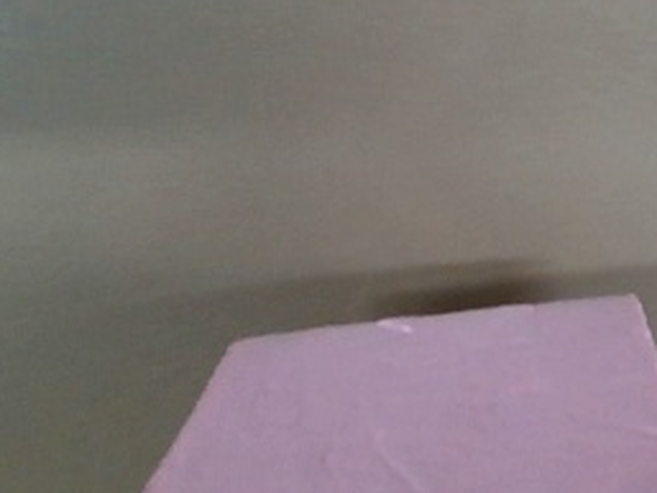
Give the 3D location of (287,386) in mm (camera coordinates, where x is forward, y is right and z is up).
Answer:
(137, -5, -18)

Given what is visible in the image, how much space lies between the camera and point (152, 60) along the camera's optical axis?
0.172m

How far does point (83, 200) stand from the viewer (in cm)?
18.4

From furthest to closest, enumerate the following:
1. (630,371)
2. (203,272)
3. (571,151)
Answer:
(203,272) → (571,151) → (630,371)

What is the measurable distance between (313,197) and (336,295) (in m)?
0.019

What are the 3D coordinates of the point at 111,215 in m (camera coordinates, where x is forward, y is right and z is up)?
(0.184, -0.037, 0.006)

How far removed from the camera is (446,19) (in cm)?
16.0

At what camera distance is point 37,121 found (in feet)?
0.591

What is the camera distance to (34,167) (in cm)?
18.3

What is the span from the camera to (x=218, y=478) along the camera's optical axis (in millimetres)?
117

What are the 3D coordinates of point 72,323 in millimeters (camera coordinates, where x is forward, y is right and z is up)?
(194, -45, -13)

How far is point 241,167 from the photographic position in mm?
177

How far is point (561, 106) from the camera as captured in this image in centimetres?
16.2

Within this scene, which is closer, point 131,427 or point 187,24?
point 187,24

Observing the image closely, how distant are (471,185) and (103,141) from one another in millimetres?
64

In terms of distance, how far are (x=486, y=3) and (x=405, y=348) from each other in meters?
0.058

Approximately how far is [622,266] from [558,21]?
1.78 inches

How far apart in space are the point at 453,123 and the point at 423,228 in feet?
0.065

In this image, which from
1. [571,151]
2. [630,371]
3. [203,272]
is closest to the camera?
[630,371]

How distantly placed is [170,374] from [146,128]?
1.84 inches

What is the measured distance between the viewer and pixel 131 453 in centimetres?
20.2
